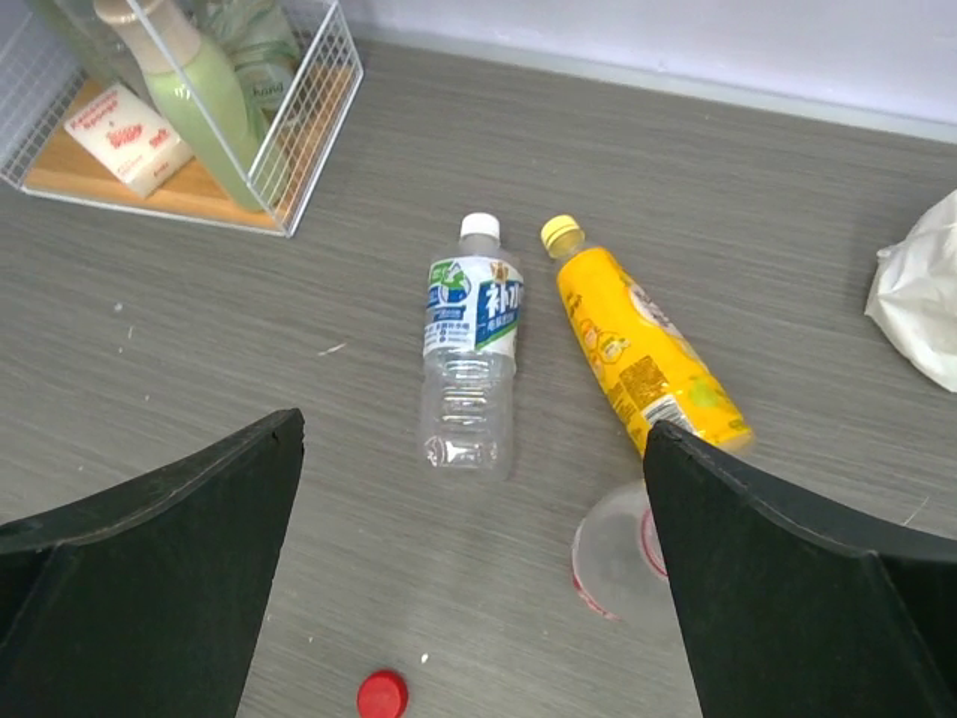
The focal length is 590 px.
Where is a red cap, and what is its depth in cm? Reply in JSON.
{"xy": [383, 691], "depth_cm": 36.9}
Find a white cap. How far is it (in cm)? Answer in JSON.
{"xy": [480, 223], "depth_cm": 44.2}
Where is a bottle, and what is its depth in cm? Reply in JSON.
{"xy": [476, 284], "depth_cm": 40.5}
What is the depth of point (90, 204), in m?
0.558
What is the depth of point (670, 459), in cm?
12.8
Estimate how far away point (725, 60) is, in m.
0.529
